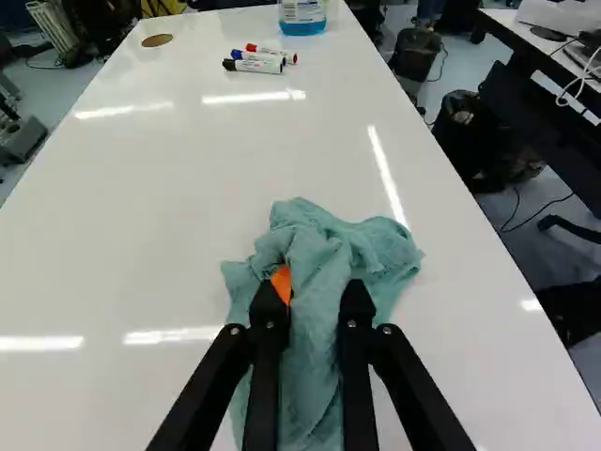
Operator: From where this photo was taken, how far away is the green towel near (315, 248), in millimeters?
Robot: About 174 mm
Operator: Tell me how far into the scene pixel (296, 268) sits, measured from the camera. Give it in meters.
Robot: About 0.165 m
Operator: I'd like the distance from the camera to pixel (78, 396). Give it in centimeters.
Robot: About 17.1 cm
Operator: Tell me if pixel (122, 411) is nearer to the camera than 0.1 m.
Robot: No
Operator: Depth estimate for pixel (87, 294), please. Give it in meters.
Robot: About 0.214 m
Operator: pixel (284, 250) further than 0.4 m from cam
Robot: No
